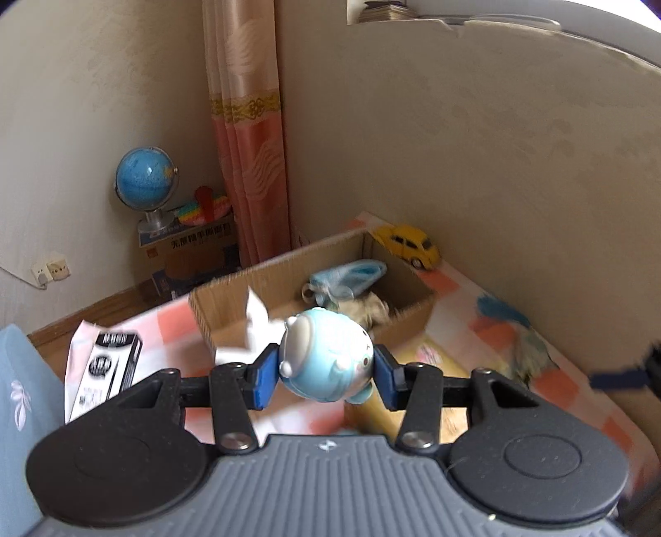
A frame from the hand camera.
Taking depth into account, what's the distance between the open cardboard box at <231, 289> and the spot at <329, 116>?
Around 43.5cm.
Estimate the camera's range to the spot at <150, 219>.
Around 90.2cm.
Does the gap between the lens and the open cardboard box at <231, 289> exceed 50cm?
No.
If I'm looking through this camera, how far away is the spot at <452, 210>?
Around 41.0cm.
